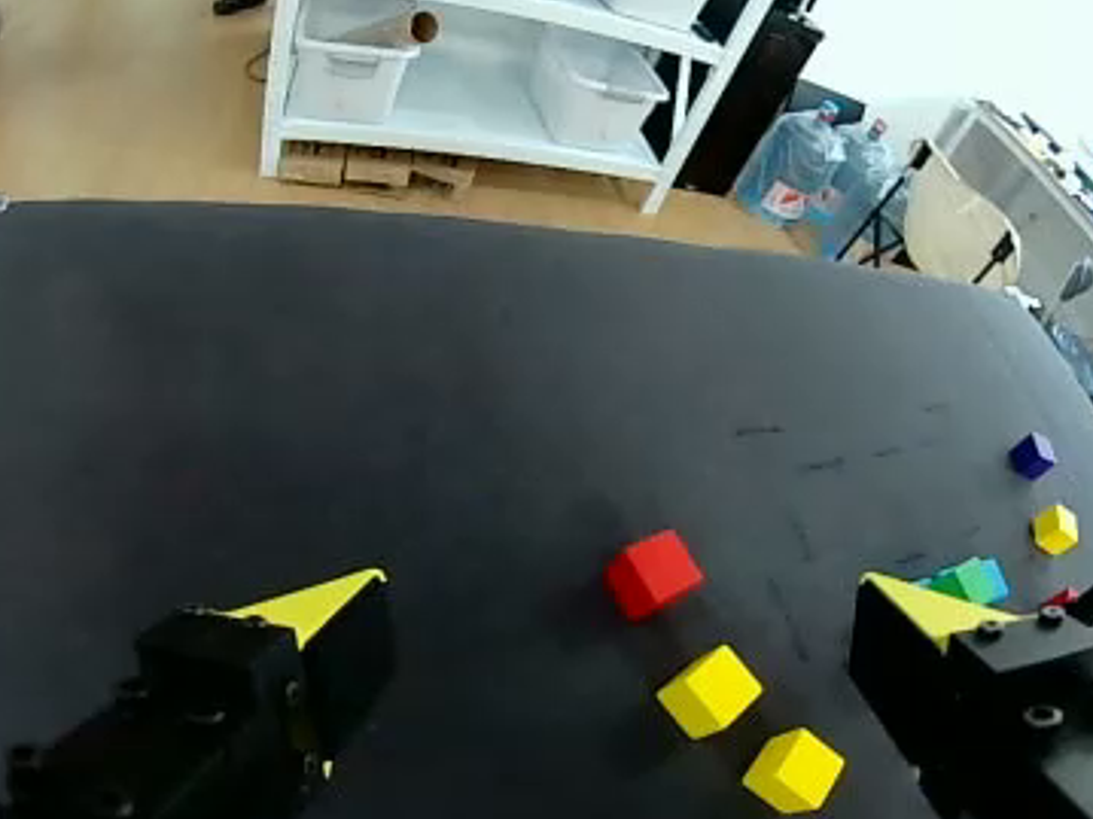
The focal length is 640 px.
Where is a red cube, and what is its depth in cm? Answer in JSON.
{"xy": [656, 570], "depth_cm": 28.1}
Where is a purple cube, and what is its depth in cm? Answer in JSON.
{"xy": [1033, 458], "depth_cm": 50.4}
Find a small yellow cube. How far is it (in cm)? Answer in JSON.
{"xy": [1054, 531], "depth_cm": 44.2}
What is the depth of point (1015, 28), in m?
2.244
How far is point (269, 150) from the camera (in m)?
1.330
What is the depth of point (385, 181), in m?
1.494
